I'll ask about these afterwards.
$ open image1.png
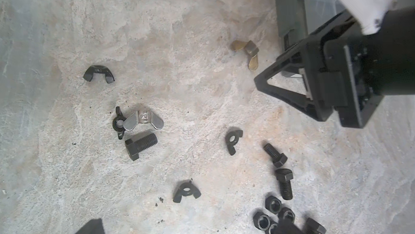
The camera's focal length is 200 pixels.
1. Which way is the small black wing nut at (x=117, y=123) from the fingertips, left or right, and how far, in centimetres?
left: 9.4 cm
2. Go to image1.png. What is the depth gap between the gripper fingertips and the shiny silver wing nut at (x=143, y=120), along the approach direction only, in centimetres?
17.8 cm
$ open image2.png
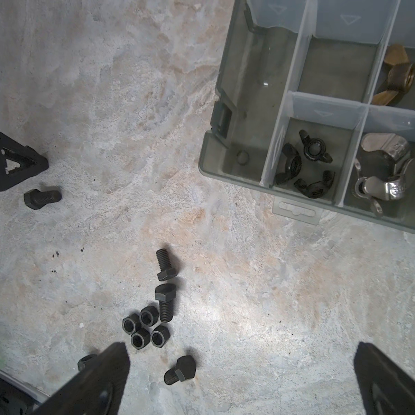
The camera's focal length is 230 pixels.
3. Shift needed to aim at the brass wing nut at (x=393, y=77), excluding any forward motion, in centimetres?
right: 13.5 cm / up: 10.2 cm
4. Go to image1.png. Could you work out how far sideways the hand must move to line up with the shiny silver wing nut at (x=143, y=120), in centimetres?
left: 5.8 cm
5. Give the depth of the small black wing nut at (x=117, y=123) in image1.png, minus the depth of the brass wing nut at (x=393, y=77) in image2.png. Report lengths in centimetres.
7.7 cm
